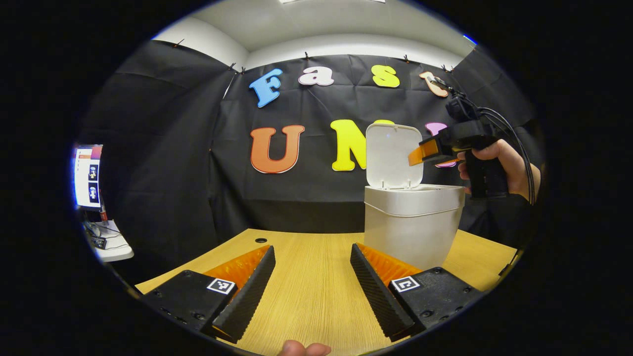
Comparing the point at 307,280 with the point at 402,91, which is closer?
the point at 307,280

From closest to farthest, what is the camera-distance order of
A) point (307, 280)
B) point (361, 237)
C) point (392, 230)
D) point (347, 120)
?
point (392, 230)
point (307, 280)
point (361, 237)
point (347, 120)

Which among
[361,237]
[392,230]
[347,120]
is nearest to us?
[392,230]

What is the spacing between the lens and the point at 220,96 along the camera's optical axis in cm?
72.5

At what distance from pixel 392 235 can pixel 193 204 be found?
847mm

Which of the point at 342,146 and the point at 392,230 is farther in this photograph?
the point at 342,146

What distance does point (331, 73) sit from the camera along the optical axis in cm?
76.1

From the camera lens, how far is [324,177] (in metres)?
0.73

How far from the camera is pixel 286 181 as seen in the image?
750 mm

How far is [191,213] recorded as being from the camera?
60.2cm

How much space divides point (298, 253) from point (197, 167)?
683 mm

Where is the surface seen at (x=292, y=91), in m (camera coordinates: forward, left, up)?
(0.790, 0.137, 0.606)

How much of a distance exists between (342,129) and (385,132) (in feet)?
1.29

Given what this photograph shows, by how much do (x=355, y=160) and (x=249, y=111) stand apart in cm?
69.5

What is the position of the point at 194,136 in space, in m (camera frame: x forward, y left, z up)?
(0.612, 0.625, 0.269)

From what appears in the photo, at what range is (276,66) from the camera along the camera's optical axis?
79.3cm

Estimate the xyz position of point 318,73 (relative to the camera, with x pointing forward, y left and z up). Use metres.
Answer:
(0.773, -0.022, 0.773)

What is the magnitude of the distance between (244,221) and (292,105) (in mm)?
786

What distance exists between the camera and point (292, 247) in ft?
1.78

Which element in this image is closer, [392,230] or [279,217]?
[392,230]

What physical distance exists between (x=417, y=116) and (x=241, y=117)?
40.30 inches

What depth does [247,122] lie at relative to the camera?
795mm

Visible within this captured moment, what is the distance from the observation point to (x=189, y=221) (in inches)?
23.09
